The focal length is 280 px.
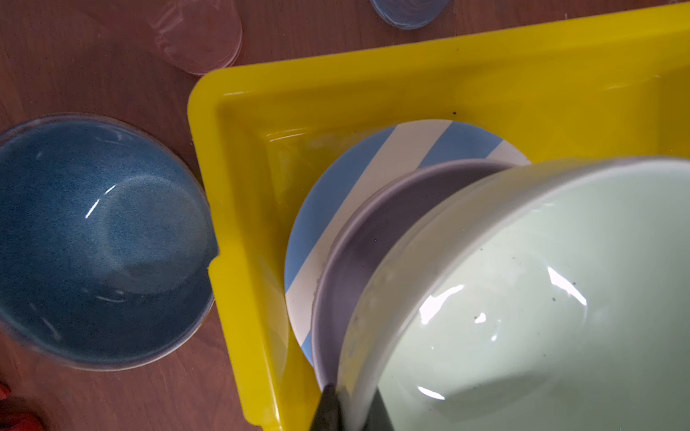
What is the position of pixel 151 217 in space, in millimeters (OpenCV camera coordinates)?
(-151, 2, 226)

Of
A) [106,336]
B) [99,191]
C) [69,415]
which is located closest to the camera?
[106,336]

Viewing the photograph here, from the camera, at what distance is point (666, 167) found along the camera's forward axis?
64 mm

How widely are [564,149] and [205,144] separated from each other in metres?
0.29

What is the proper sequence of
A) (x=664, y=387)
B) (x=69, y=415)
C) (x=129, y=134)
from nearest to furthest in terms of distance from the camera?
(x=664, y=387)
(x=129, y=134)
(x=69, y=415)

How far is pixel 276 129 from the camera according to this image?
209 millimetres

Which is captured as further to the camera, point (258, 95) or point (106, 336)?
point (106, 336)

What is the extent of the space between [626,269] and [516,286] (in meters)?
0.04

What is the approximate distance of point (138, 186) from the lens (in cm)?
22.3

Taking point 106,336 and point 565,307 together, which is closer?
point 565,307

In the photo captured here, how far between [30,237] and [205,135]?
15.8 centimetres

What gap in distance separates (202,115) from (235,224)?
0.05m

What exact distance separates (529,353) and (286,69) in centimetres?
16.9

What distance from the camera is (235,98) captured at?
0.14m

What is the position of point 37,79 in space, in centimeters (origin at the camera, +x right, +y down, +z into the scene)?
(-22.4, -9.3, 21.9)

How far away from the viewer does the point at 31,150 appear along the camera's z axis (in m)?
0.17

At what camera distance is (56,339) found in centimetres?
17.8

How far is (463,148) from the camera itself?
19.1cm

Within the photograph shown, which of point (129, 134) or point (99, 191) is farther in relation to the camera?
point (99, 191)

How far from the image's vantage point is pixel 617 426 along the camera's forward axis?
4.58 inches

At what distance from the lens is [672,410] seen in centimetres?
10.7

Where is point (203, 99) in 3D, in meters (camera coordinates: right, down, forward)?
(-0.065, -0.049, 0.135)

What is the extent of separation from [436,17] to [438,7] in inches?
1.55
